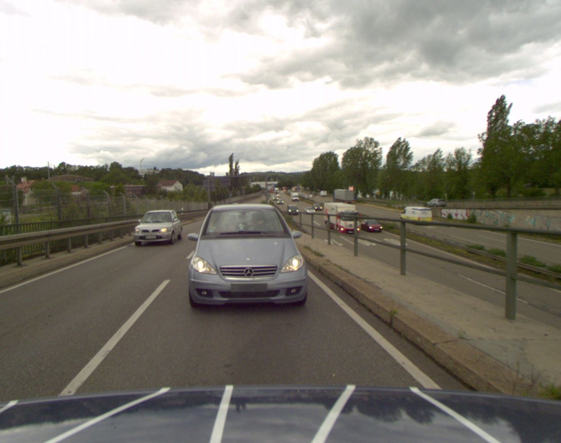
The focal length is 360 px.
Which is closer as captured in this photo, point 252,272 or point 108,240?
point 252,272

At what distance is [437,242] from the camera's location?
3783cm

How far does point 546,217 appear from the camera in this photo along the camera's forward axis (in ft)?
148

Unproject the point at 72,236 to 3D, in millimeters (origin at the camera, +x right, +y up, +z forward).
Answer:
(-6813, -502, 10803)

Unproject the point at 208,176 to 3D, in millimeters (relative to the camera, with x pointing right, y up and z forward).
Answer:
(-14564, 8790, 68021)

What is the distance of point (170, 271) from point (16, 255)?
374 centimetres

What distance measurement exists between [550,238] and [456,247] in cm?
1485

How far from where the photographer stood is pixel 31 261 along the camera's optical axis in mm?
9505

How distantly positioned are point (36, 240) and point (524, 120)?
7039 cm

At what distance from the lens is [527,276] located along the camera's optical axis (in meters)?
26.9

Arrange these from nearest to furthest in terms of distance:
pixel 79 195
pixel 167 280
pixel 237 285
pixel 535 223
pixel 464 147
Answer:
1. pixel 237 285
2. pixel 167 280
3. pixel 79 195
4. pixel 535 223
5. pixel 464 147

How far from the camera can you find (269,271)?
5.08 meters

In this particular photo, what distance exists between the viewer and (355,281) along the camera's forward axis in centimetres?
702

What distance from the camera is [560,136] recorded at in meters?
52.1

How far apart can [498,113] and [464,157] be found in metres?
13.9

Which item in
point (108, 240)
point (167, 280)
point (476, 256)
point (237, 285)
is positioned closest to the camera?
point (237, 285)

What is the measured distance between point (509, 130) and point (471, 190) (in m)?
25.3

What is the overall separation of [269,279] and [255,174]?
6476cm

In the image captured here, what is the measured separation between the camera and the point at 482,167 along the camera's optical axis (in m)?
65.2

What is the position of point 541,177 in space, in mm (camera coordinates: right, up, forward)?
(33883, 6102, 53753)

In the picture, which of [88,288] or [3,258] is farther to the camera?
[3,258]

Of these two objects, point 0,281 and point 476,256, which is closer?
point 0,281

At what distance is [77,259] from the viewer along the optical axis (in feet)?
33.8
